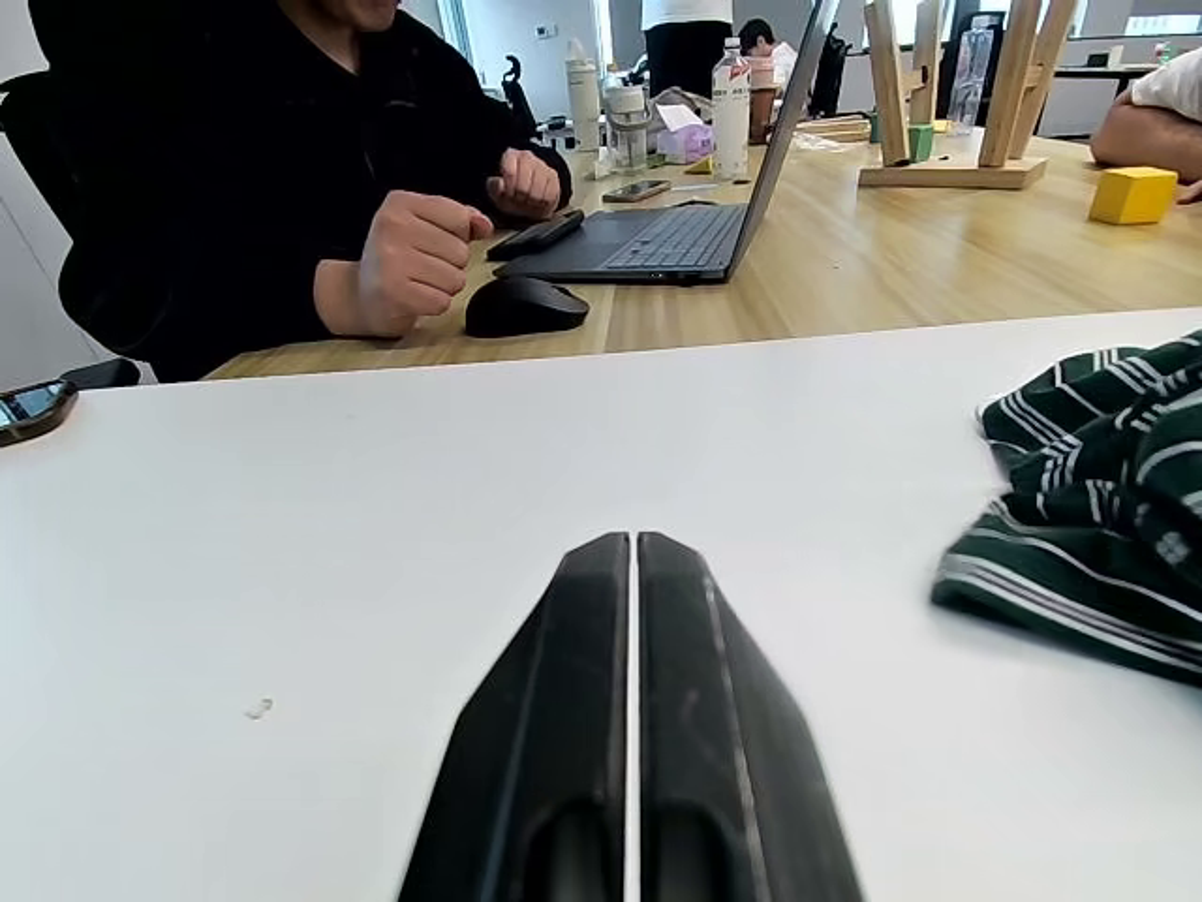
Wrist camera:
Going straight from the wooden desk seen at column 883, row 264 to the shirt seen at column 1099, row 510 covers 35.0 cm.
Of the shirt and the wooden desk, the lower depth value goes to the shirt.
The real width of the mouse is roughly 4.3 cm.
Judging from the image, the mouse is about 8.8 cm long.
